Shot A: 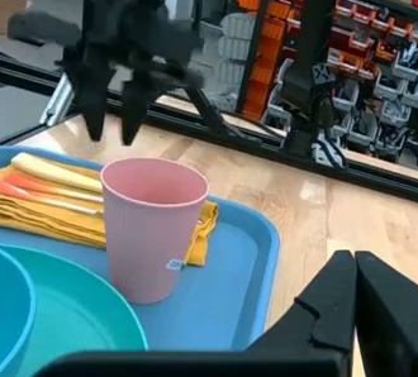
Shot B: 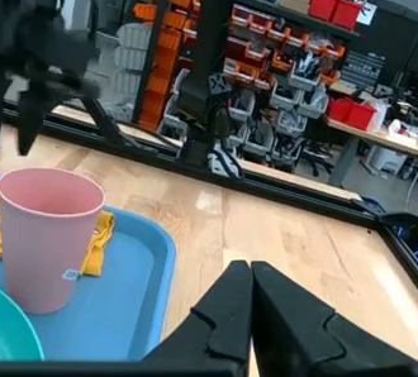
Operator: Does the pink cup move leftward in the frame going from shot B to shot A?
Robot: no
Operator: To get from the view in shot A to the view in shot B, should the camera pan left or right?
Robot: right
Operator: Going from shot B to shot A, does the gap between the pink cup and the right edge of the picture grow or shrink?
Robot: shrink
